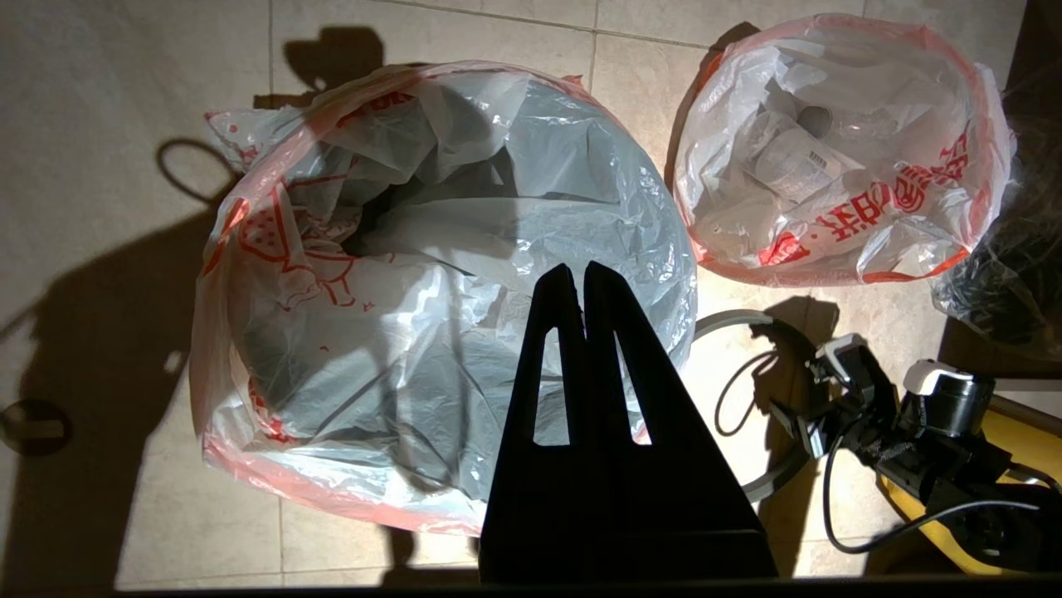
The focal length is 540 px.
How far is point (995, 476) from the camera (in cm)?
41.1
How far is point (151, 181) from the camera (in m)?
0.517
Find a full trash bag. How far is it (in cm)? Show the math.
Location: (830, 166)
Opposite edges: (674, 150), (1015, 150)
Apparent size = 1015 - 674 = 341 px
Real size ~ 28.9 cm
Distance from the camera = focal length * real size / apparent size = 540 * 28.9 / 341 = 45.8 cm
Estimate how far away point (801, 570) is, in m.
0.748
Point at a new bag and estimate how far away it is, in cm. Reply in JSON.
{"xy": [465, 249], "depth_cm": 33.4}
